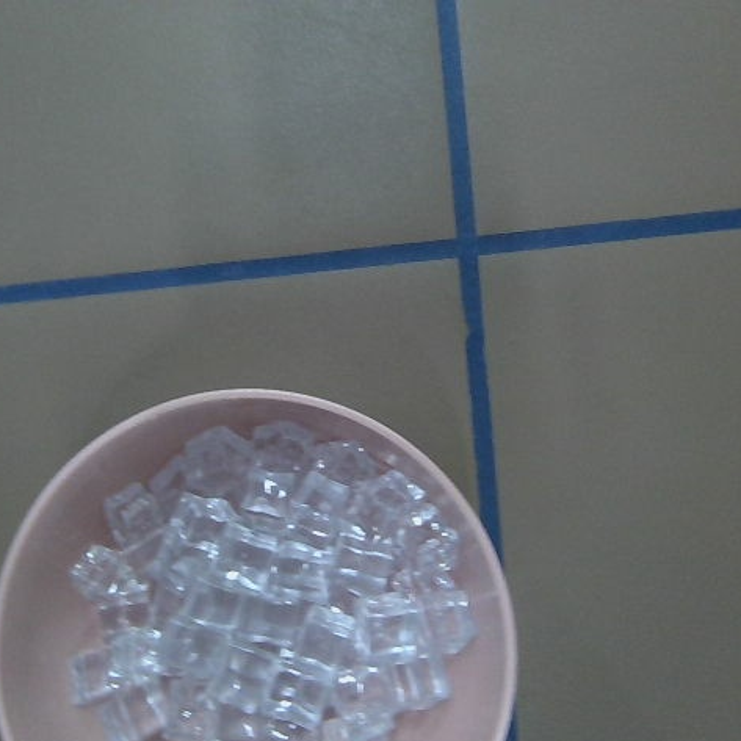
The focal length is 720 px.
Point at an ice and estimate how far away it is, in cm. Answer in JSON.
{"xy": [101, 575], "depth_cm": 32.6}
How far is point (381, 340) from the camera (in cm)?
37.1
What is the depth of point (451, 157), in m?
0.370
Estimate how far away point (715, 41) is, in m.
0.362
